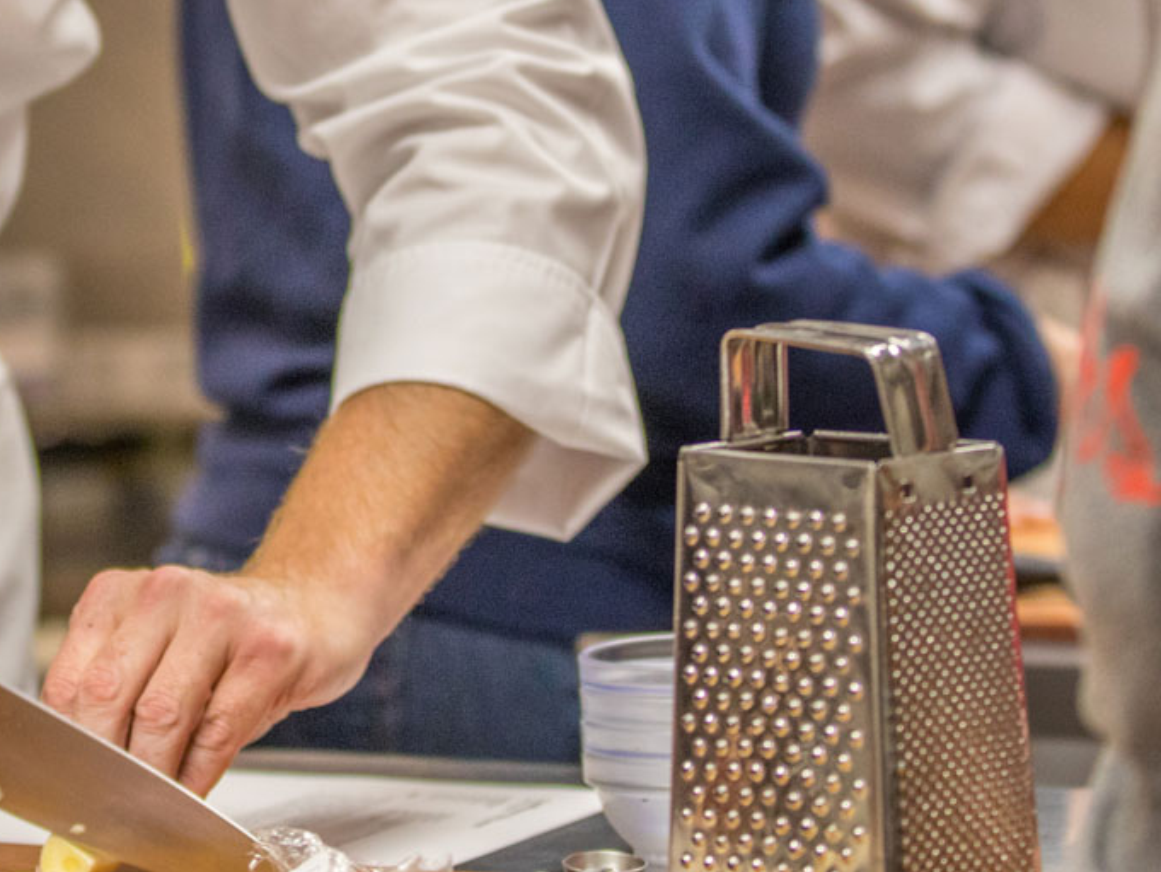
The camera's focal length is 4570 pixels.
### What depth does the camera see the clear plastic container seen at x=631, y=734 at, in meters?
~1.65 meters.

